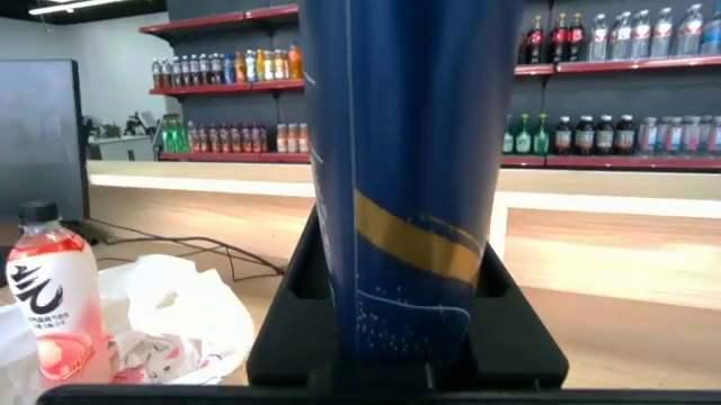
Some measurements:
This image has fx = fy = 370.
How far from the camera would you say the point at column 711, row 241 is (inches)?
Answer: 16.7 inches
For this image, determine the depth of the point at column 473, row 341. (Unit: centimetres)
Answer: 6.8 centimetres
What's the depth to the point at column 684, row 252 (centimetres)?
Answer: 43.8 centimetres
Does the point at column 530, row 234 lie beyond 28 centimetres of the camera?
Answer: yes
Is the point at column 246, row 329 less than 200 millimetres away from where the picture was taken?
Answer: no
